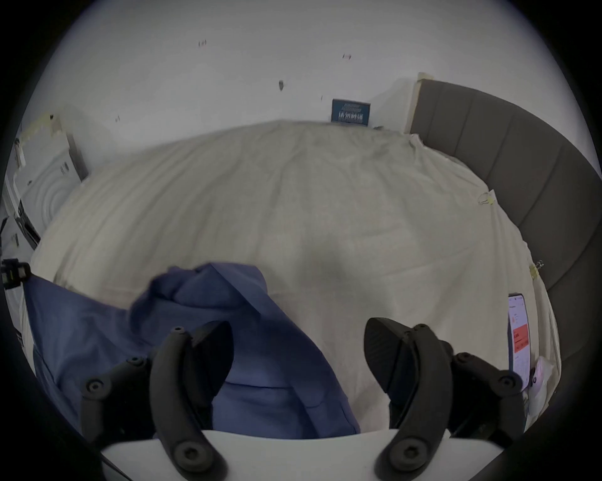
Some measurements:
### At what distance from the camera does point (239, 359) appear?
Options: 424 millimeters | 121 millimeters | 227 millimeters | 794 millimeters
121 millimeters

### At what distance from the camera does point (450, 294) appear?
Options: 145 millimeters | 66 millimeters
145 millimeters

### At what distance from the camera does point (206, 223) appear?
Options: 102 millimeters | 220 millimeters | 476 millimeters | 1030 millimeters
220 millimeters

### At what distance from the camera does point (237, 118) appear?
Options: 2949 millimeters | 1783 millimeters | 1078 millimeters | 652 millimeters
652 millimeters

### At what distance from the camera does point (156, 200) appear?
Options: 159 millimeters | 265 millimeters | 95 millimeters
265 millimeters

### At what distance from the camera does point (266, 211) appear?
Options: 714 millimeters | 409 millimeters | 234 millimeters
234 millimeters

